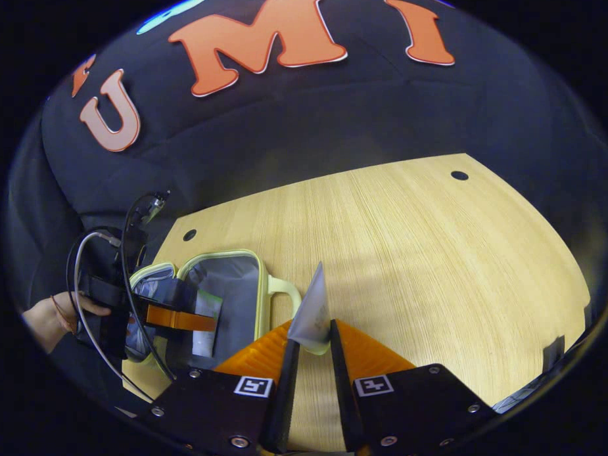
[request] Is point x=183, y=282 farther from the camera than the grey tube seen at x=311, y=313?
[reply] yes
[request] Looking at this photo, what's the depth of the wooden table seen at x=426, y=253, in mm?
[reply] around 355 millimeters
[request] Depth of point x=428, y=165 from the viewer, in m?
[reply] around 0.552 meters
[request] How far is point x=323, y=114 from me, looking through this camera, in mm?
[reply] around 446 millimeters
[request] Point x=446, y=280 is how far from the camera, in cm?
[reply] around 30.1 centimeters
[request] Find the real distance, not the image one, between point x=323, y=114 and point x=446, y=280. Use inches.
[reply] around 19.3 inches
